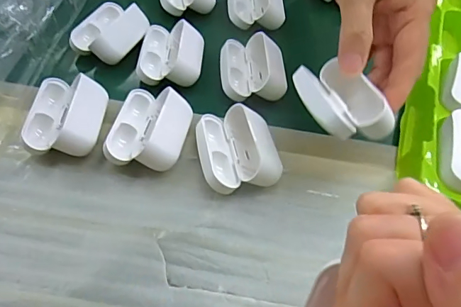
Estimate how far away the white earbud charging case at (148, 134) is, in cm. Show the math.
Opposite edges: (170, 87), (142, 164)
Real size ≈ 5.9 cm
Size in the image = √((170 - 142)² + (164 - 87)²) = 82 px
Focal length ≈ 430 px
Distance from the camera = focal length · real size / size in the image = 430 · 5.9 / 82 = 30.9 cm
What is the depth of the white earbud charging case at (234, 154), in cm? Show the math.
Opposite edges: (236, 103), (265, 186)
Real size ≈ 6.2 cm
Size in the image = √((265 - 236)² + (186 - 103)²) = 88 px
Distance from the camera = focal length · real size / size in the image = 430 · 6.2 / 88 = 30.3 cm
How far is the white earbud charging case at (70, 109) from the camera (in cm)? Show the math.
Opposite edges: (81, 73), (58, 151)
Real size ≈ 5.9 cm
Size in the image = √((81 - 58)² + (151 - 73)²) = 81 px
Distance from the camera = focal length · real size / size in the image = 430 · 5.9 / 81 = 31.3 cm
